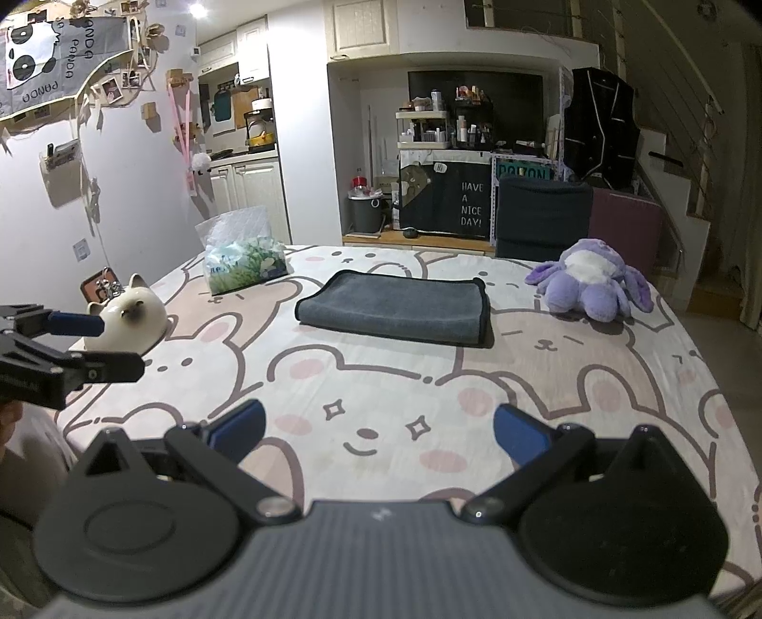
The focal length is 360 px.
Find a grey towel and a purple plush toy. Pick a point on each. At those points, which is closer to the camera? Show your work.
Grey towel: pixel (369, 304), depth ≈ 59.4 cm
Purple plush toy: pixel (588, 278), depth ≈ 51.9 cm
Compare the depths: 51.9 < 59.4
Answer: purple plush toy
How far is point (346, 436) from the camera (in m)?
0.374
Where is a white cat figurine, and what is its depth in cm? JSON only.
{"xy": [133, 316], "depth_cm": 49.6}
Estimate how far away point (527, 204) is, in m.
1.193
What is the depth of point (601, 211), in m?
1.550
